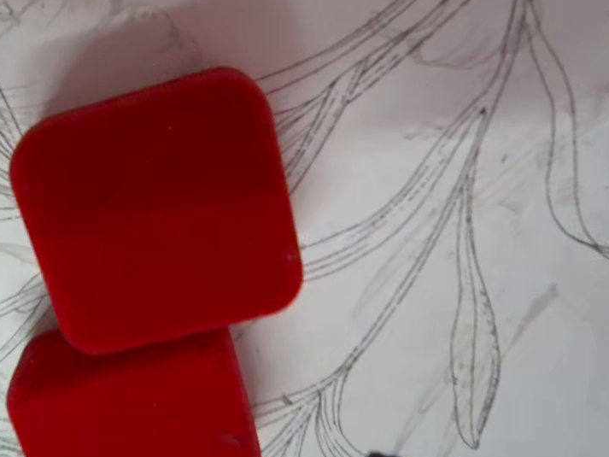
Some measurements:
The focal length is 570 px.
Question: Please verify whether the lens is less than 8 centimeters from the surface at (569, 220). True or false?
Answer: False

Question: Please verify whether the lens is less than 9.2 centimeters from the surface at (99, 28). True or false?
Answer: False

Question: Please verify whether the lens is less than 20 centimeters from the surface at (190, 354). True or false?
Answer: True

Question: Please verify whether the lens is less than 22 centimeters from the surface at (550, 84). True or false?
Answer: True

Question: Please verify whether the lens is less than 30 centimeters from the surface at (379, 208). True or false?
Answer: True

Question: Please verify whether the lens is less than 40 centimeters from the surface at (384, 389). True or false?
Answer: True

